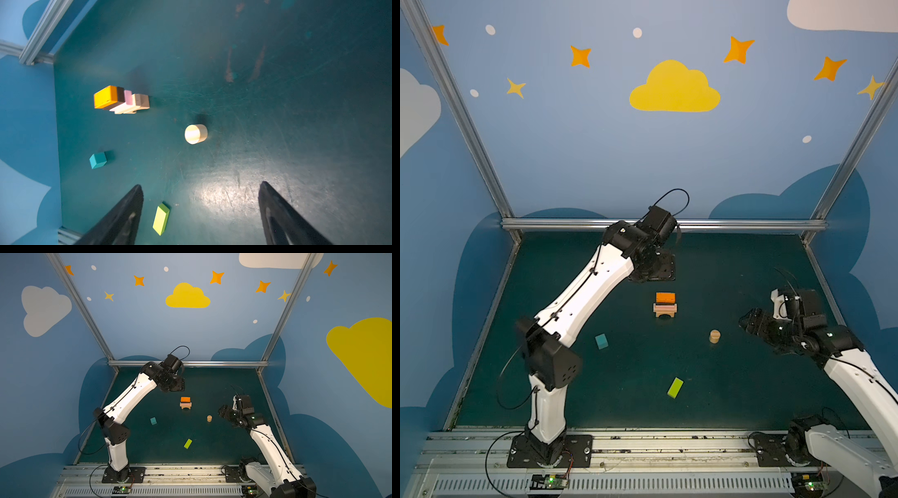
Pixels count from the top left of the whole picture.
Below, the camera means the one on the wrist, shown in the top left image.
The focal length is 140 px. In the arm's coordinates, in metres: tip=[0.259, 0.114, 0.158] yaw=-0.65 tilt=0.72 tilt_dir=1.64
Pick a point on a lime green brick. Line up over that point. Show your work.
Lime green brick: pixel (161, 218)
Where the gripper would land: (241, 150)
Offset right in the image ≈ -0.166 m
Offset up in the image ≈ -0.147 m
Image right, in the arm's axes = (cos(yaw), sin(yaw)) = (cos(-0.65), sin(-0.65)) = (0.796, -0.605)
Image up, in the arm's axes = (-sin(yaw), cos(yaw)) = (0.605, 0.796)
Move = offset right × image right + offset up × image up = -0.166 × (0.796, -0.605) + (-0.147) × (0.605, 0.796) = (-0.221, -0.017) m
Target = tip + move = (0.259, 0.114) + (-0.221, -0.017) = (0.038, 0.097) m
Distance to move = √((-0.221)² + (-0.017)²) = 0.222 m
Already lined up (within 0.02 m)? 0.222 ≥ 0.02, so no
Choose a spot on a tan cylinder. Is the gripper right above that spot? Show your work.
Tan cylinder: pixel (195, 134)
Where the gripper would land: (241, 150)
Offset right in the image ≈ -0.067 m
Offset up in the image ≈ 0.024 m
Image right, in the arm's axes = (cos(yaw), sin(yaw)) = (cos(-0.65), sin(-0.65)) = (0.796, -0.605)
Image up, in the arm's axes = (-sin(yaw), cos(yaw)) = (0.605, 0.796)
Move = offset right × image right + offset up × image up = -0.067 × (0.796, -0.605) + 0.024 × (0.605, 0.796) = (-0.039, 0.060) m
Target = tip + move = (0.259, 0.114) + (-0.039, 0.060) = (0.220, 0.174) m
Distance to move = √((-0.039)² + 0.060²) = 0.072 m
Lined up (within 0.02 m)? 0.072 ≥ 0.02, so no
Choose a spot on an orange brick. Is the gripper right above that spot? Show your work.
Orange brick: pixel (105, 97)
Where the gripper would land: (241, 150)
Offset right in the image ≈ -0.230 m
Offset up in the image ≈ 0.088 m
Image right, in the arm's axes = (cos(yaw), sin(yaw)) = (cos(-0.65), sin(-0.65)) = (0.796, -0.605)
Image up, in the arm's axes = (-sin(yaw), cos(yaw)) = (0.605, 0.796)
Move = offset right × image right + offset up × image up = -0.230 × (0.796, -0.605) + 0.088 × (0.605, 0.796) = (-0.130, 0.209) m
Target = tip + move = (0.259, 0.114) + (-0.130, 0.209) = (0.129, 0.323) m
Distance to move = √((-0.130)² + 0.209²) = 0.246 m
Lined up (within 0.02 m)? 0.246 ≥ 0.02, so no
